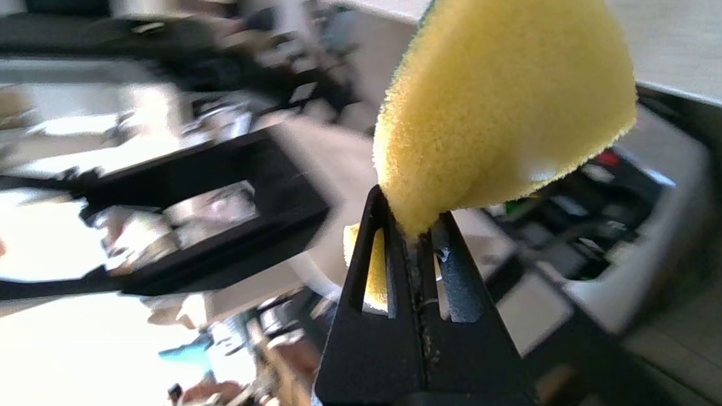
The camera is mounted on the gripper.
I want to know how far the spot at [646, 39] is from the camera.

28.8 cm

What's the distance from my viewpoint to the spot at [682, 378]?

111.6 cm

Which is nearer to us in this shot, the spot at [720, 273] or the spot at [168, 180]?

the spot at [168, 180]

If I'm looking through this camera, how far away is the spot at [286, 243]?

27.0 cm

